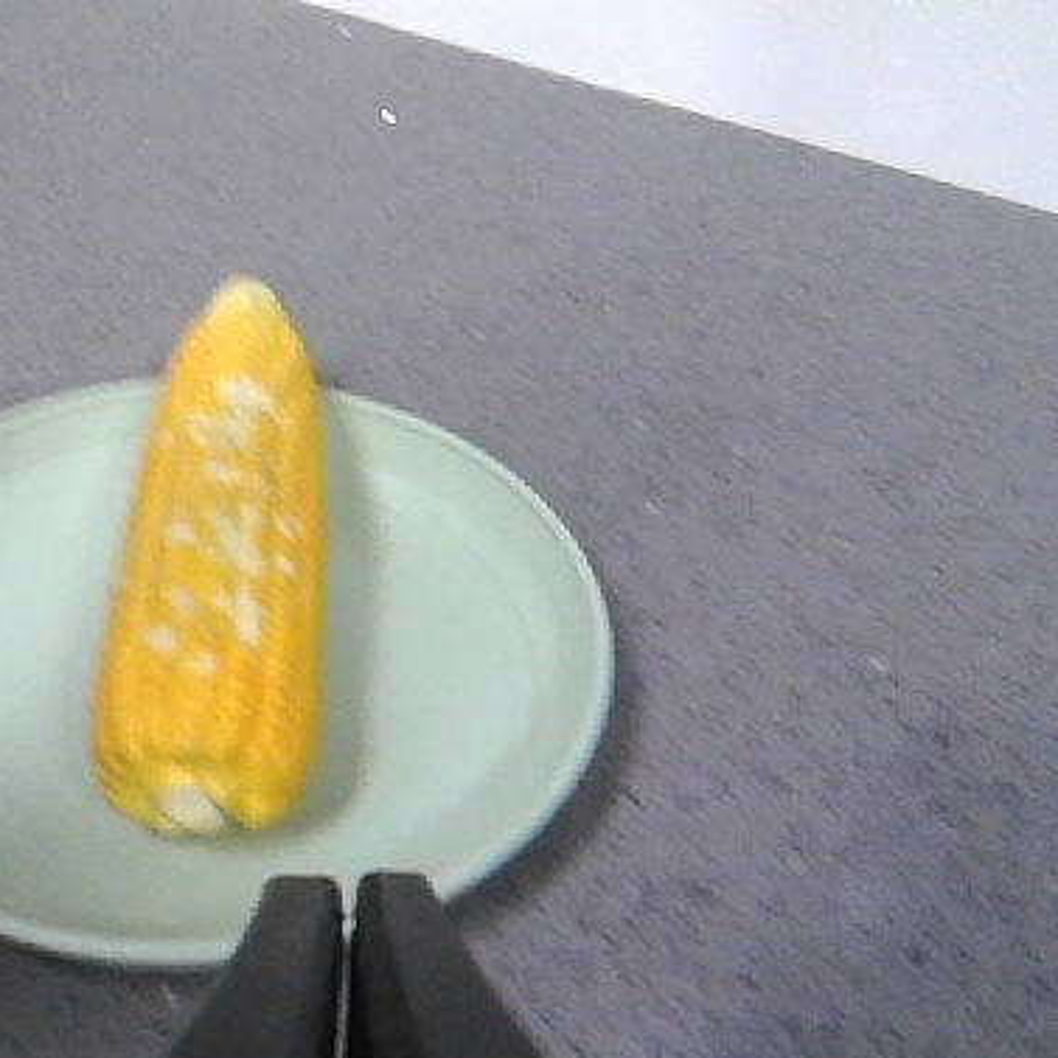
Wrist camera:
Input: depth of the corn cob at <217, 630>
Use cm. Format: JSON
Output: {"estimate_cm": 29.3}
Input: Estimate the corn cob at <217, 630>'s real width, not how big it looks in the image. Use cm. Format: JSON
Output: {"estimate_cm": 4.5}
